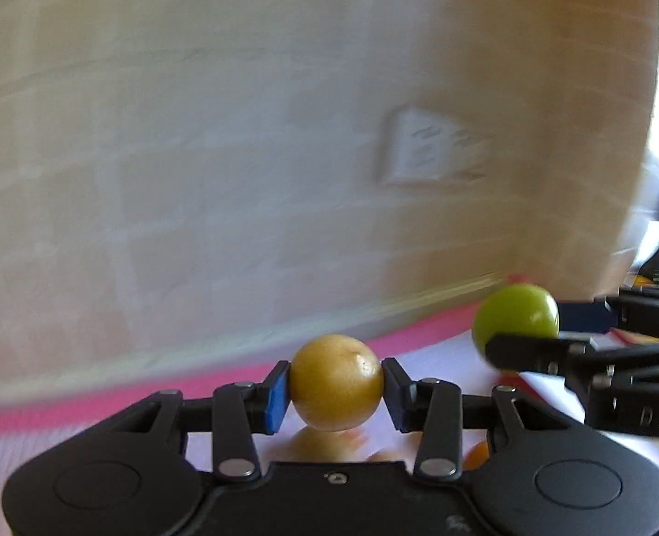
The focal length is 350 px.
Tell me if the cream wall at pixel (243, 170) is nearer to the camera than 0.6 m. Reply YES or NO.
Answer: YES
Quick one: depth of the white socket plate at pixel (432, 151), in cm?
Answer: 37.7 cm
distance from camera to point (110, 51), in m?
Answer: 0.183 m
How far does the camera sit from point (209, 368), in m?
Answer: 0.365 m
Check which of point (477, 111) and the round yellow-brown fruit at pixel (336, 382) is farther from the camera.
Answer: point (477, 111)
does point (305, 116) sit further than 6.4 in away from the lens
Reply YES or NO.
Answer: YES
